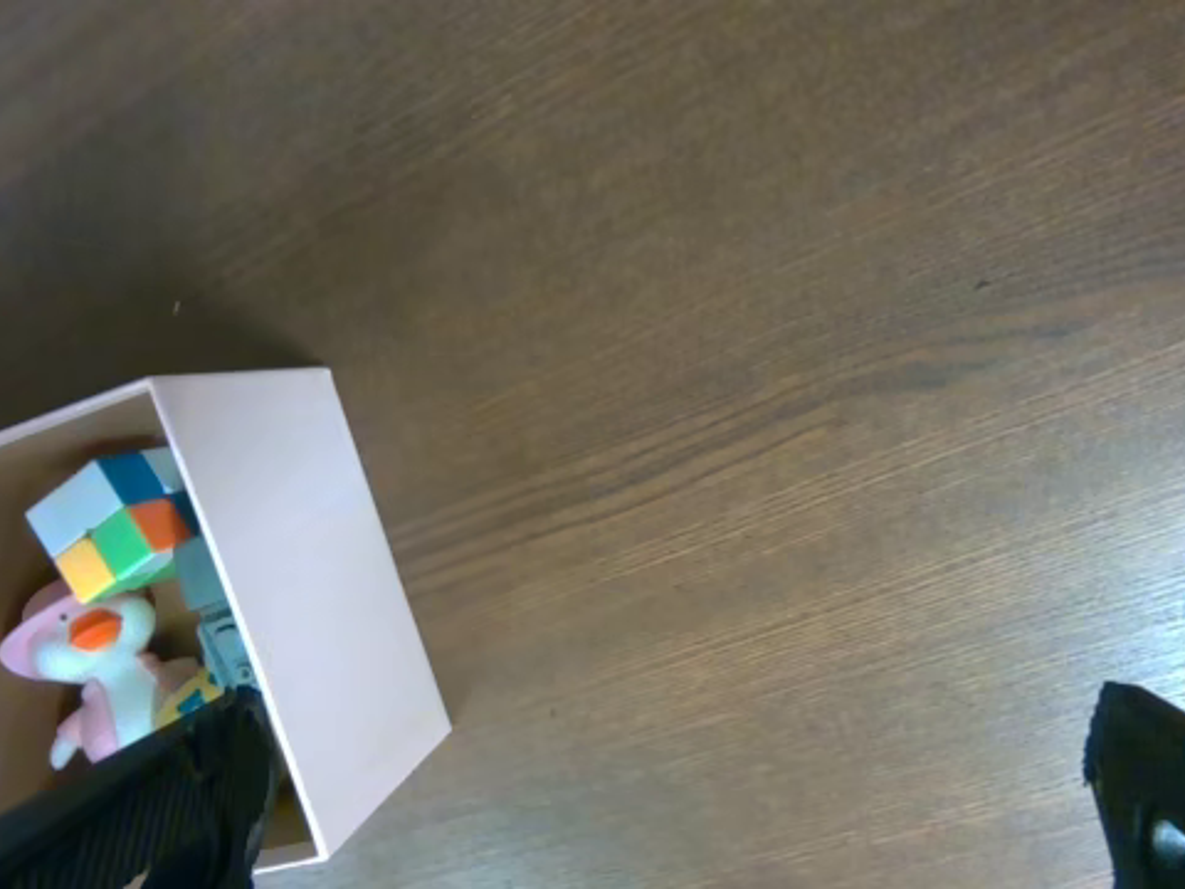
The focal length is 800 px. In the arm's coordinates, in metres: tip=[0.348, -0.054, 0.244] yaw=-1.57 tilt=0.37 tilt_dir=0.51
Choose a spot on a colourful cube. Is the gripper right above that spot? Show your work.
Colourful cube: pixel (112, 519)
Where the gripper would land: (777, 464)
Error right in the image ≈ -0.287 m
Error up in the image ≈ -0.029 m
Image right, in the arm's axes = (cos(yaw), sin(yaw)) = (cos(-1.57), sin(-1.57)) = (0.001, -1.000)
Image up, in the arm's axes = (-sin(yaw), cos(yaw)) = (1.000, 0.001)
Move = error right * image right + error up * image up = -0.287 * (0.001, -1.000) + (-0.029) * (1.000, 0.001) = (-0.029, 0.287) m
New position = tip + move = (0.348, -0.054) + (-0.029, 0.287) = (0.319, 0.233) m
Length of the move = sqrt((-0.029)^2 + 0.287^2) = 0.288 m
Lined up (within 0.02 m)? 0.288 >= 0.02, so no
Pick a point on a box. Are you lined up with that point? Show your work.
Box: pixel (255, 430)
Where the gripper would land: (777, 464)
Error right in the image ≈ -0.213 m
Error up in the image ≈ 0.012 m
Image right, in the arm's axes = (cos(yaw), sin(yaw)) = (cos(-1.57), sin(-1.57)) = (0.001, -1.000)
Image up, in the arm's axes = (-sin(yaw), cos(yaw)) = (1.000, 0.001)
Move = error right * image right + error up * image up = -0.213 * (0.001, -1.000) + 0.012 * (1.000, 0.001) = (0.012, 0.213) m
New position = tip + move = (0.348, -0.054) + (0.012, 0.213) = (0.360, 0.159) m
Length of the move = sqrt(0.012^2 + 0.213^2) = 0.213 m
Lined up (within 0.02 m)? 0.213 >= 0.02, so no
